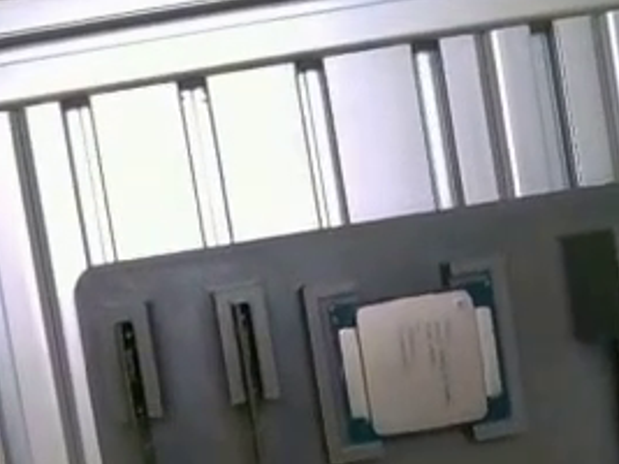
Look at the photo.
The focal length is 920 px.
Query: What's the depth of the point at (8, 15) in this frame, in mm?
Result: 305 millimetres from the camera.
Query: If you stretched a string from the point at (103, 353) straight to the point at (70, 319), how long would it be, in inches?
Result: Roughly 0.7 inches in a straight line.
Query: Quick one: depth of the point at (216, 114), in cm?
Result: Looks like 31.3 centimetres.
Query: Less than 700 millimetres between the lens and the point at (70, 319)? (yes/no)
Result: Yes.
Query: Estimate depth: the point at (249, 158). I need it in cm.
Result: Looks like 31.3 centimetres.
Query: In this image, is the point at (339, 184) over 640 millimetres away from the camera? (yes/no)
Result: No.
